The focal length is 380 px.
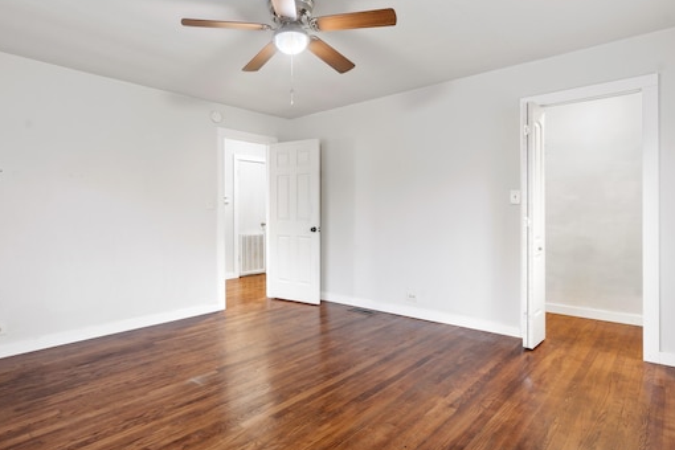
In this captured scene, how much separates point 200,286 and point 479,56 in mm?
3830

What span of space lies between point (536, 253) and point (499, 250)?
348 mm

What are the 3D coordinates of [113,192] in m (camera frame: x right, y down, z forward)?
(-2.31, -0.33, 3.77)

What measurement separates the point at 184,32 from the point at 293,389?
8.95 feet

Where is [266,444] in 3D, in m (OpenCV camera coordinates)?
(-0.38, 1.16, 2.02)

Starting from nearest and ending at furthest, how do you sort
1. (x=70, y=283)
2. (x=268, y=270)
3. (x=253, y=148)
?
(x=70, y=283) → (x=268, y=270) → (x=253, y=148)

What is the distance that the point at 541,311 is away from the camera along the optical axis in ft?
12.2

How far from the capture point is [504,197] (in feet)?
12.7

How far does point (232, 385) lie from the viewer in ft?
8.77

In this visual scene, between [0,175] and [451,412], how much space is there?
397 centimetres

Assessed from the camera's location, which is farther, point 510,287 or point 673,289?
point 510,287

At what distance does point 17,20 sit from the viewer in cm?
255

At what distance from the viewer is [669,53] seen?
10.3 ft

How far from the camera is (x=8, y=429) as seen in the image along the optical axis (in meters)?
2.08

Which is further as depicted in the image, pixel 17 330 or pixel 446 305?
pixel 446 305

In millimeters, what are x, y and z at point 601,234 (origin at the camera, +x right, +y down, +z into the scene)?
(2966, 109, 4553)

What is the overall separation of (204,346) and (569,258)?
13.9 ft

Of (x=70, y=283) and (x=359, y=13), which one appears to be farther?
(x=70, y=283)

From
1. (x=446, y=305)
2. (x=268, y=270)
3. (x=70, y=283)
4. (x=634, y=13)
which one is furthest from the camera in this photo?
(x=268, y=270)

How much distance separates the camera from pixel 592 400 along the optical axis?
8.59 ft

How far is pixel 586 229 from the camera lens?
4.64m

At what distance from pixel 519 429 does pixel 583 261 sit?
3121 millimetres

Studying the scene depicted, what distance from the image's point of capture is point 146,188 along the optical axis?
403 cm
